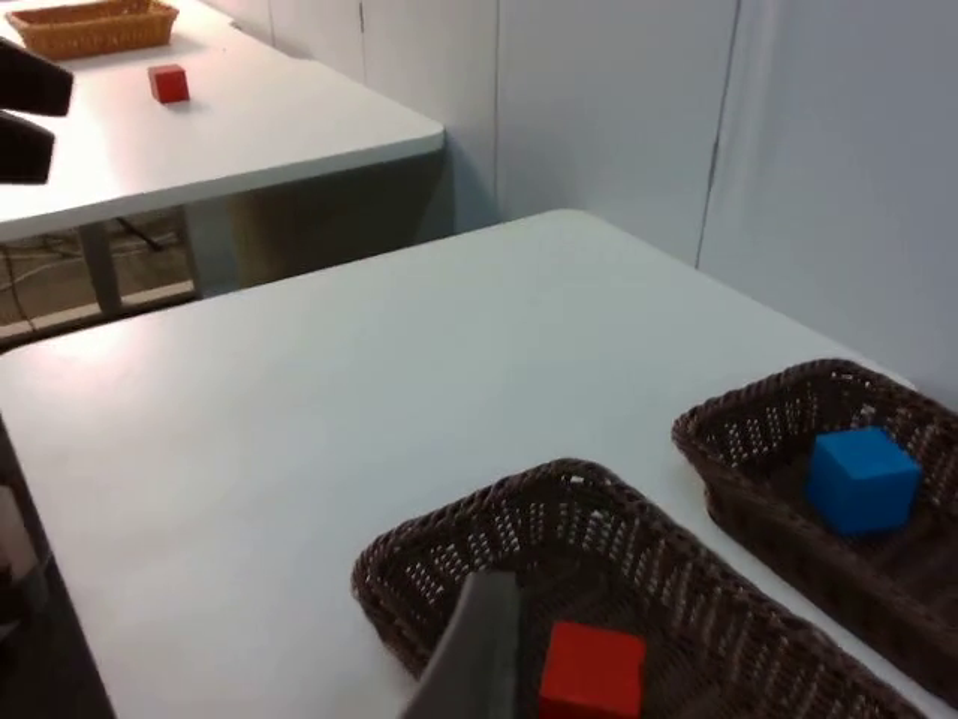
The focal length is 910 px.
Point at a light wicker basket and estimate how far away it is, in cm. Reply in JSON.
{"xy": [95, 24], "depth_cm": 156.1}
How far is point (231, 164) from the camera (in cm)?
116.9
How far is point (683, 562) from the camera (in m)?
0.551
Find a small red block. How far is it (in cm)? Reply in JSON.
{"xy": [169, 84], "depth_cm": 136.7}
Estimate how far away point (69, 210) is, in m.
1.044
